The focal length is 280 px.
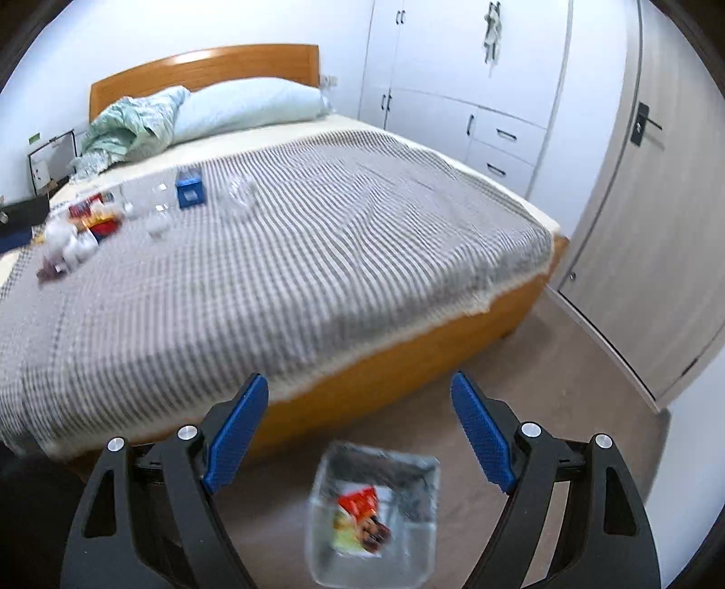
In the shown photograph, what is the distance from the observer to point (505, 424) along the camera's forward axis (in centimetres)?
7.5

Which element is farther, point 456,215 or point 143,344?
point 456,215

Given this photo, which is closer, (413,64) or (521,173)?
(521,173)

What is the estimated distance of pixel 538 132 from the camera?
0.90 metres

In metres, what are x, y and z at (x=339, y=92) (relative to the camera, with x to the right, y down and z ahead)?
(-0.169, -1.729, 1.839)

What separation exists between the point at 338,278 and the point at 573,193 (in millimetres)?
1176

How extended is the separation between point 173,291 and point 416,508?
537mm

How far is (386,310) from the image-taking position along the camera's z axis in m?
0.35

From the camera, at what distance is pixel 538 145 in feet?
3.06

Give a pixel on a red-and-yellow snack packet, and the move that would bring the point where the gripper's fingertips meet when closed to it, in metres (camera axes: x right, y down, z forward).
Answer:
[360, 519], offset (0.001, 0.407, 0.309)

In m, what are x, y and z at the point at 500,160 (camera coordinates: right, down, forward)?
(0.706, -0.706, 1.151)

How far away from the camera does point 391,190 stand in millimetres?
583

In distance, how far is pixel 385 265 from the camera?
1.225 feet

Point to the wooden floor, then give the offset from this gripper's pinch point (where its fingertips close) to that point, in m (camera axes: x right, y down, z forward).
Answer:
(567, 399), offset (0.715, 0.304, 0.595)

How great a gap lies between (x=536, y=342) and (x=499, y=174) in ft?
2.79

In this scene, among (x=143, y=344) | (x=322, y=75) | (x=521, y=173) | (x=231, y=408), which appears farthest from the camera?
(x=322, y=75)

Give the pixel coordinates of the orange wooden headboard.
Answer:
[204,68]

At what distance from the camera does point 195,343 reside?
25.0cm

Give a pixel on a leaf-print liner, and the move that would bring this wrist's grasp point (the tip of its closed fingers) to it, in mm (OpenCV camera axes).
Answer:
(317, 535), offset (-69, 340, 197)

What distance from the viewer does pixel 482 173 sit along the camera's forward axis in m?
1.27

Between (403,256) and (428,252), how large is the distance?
43mm
